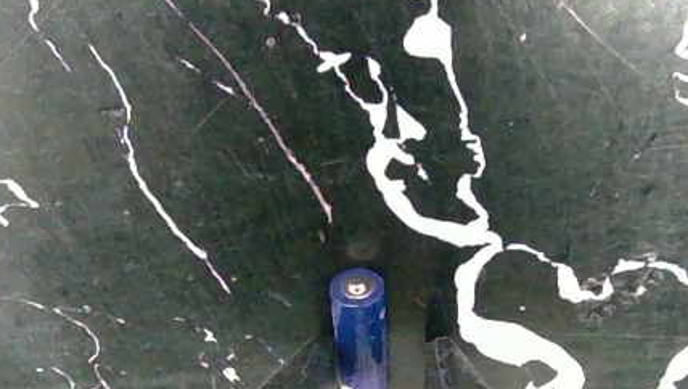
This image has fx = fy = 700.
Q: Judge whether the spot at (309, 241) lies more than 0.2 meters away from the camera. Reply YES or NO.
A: NO
